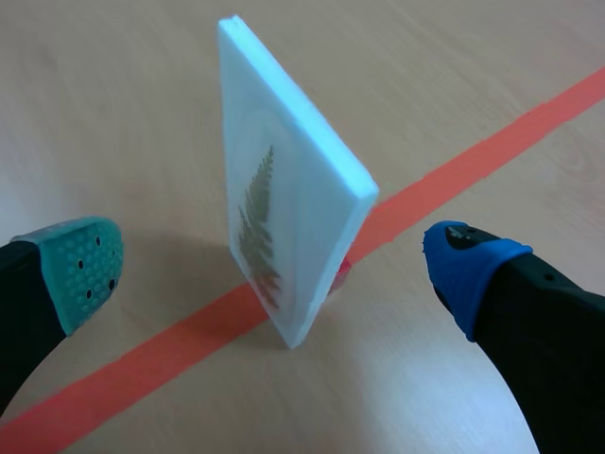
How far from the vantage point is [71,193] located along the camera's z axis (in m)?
0.194

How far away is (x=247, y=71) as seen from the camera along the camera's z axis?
8.5 cm

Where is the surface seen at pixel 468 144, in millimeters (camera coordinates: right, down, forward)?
(102, -51, 234)

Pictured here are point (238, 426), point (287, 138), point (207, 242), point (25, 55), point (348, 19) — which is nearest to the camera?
point (287, 138)

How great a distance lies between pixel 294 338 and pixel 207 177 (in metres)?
0.104

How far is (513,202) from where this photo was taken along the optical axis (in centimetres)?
21.4

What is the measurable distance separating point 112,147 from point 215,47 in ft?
0.347

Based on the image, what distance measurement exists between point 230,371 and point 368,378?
0.060 m

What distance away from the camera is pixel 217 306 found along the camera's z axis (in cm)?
17.1

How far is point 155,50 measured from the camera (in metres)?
0.255

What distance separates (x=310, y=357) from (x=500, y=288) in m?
0.101

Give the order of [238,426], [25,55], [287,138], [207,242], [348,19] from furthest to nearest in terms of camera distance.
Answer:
[348,19], [25,55], [207,242], [238,426], [287,138]

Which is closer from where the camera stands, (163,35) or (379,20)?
(163,35)

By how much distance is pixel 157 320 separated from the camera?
0.545 feet

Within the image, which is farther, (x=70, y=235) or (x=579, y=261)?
(x=579, y=261)

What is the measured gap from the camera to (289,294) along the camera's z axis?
127mm

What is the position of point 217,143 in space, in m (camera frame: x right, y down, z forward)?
(-0.054, -0.048, 0.219)

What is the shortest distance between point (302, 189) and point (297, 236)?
1.9cm

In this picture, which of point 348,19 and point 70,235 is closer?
point 70,235

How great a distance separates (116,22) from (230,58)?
0.241 metres

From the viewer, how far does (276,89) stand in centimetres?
7.8

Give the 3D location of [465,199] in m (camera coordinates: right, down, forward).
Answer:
(0.090, -0.015, 0.212)

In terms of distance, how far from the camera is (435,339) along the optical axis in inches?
6.76
